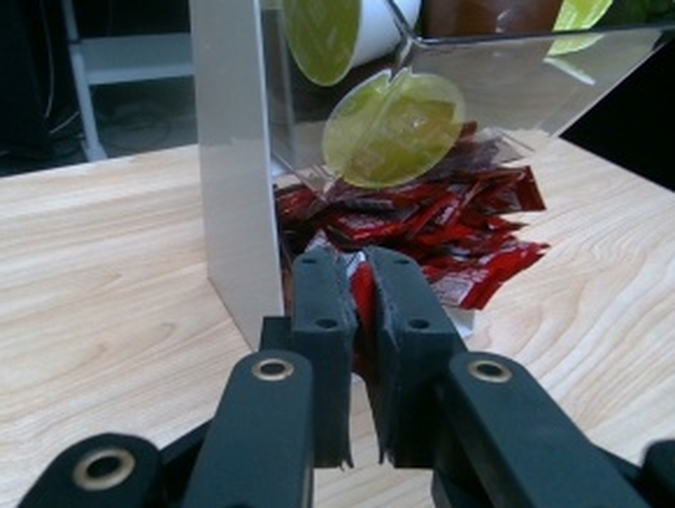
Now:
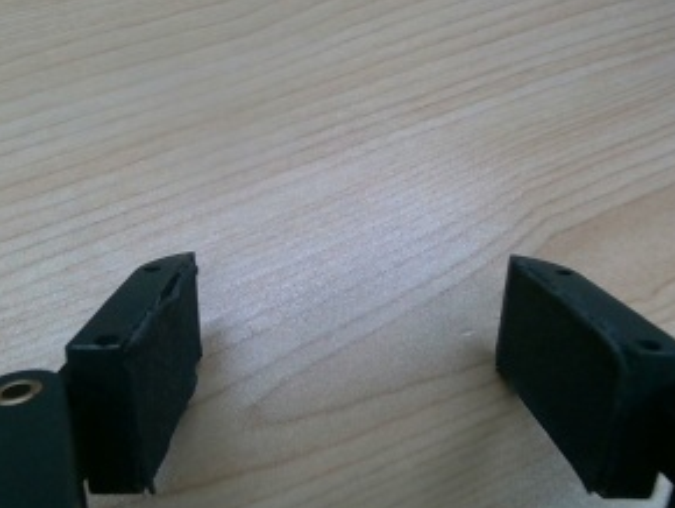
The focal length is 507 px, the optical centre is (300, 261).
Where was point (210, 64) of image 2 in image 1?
out of view
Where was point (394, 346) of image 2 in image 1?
out of view
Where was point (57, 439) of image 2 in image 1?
on the gripper
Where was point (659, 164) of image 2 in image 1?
out of view
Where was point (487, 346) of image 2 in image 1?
out of view
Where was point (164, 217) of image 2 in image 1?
out of view
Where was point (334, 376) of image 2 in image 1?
out of view
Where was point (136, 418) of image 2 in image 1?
on the gripper
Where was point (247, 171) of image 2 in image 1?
out of view
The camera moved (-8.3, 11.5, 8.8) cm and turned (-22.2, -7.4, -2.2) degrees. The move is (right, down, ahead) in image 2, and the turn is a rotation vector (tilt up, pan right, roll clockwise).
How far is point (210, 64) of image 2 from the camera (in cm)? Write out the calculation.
Match in image 1: out of view, so can't triangulate
Depth ≈ 15.1 cm
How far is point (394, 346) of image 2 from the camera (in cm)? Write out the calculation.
Match in image 1: out of view, so can't triangulate
Depth ≈ 11.1 cm
